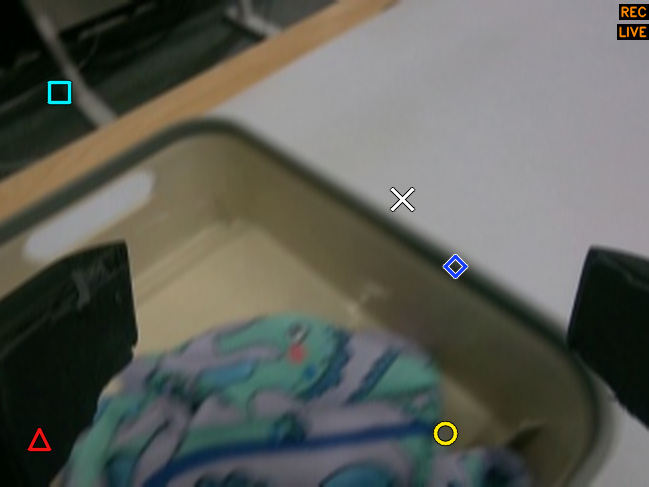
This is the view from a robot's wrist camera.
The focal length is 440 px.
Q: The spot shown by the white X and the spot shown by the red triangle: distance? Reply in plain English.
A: ~29.8cm
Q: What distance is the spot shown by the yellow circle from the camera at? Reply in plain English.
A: I'd say 23.1cm.
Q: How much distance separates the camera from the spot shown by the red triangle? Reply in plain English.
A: Approximately 6.1cm.
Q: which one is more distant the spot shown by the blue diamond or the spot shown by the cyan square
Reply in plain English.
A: The spot shown by the cyan square is more distant.
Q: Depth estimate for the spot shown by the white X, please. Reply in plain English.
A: Its depth is about 33.5cm.
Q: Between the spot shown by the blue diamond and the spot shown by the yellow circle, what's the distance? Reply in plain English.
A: The distance is about 8.7cm.
